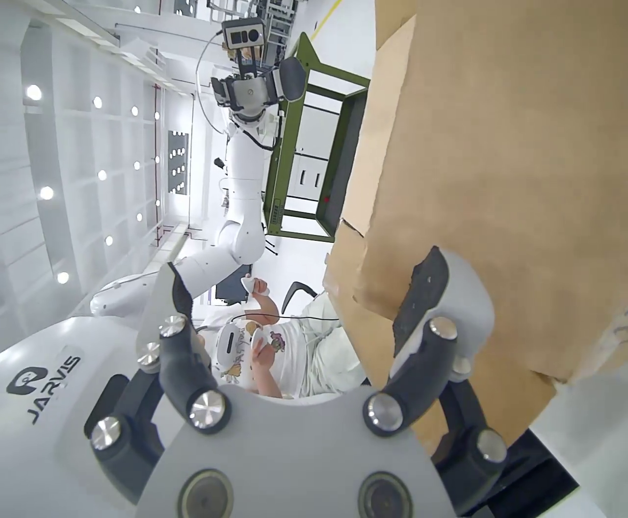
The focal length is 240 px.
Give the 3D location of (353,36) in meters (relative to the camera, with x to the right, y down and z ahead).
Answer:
(0.474, -2.037, 2.111)

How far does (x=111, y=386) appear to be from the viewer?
0.786 ft

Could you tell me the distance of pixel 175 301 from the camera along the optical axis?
0.092 m

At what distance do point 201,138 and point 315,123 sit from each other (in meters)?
5.281

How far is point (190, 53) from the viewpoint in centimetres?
486.1

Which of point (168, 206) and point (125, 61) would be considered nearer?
point (125, 61)

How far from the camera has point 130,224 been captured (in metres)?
5.735

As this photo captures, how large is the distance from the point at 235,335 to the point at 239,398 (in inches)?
33.79

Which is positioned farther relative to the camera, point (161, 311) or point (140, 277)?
point (140, 277)

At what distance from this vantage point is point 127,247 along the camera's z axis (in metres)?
5.721

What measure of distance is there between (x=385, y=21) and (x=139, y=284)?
55.4 cm

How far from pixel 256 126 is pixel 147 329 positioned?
1.586 feet

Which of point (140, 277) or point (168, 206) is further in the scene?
point (168, 206)

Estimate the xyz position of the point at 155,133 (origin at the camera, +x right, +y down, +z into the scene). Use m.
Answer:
(-3.972, -3.123, 6.137)

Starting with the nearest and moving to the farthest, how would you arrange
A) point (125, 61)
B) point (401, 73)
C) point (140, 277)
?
point (401, 73) → point (140, 277) → point (125, 61)

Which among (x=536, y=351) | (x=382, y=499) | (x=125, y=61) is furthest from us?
(x=125, y=61)

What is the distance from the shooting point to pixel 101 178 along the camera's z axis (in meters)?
4.716

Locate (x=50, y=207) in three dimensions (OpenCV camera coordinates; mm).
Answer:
(-4323, -732, 3759)

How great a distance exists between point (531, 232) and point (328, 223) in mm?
1134

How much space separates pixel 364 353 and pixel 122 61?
746.4 centimetres

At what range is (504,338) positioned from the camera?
13.1 centimetres

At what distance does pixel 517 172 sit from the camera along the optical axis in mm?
123

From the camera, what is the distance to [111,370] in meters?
0.248
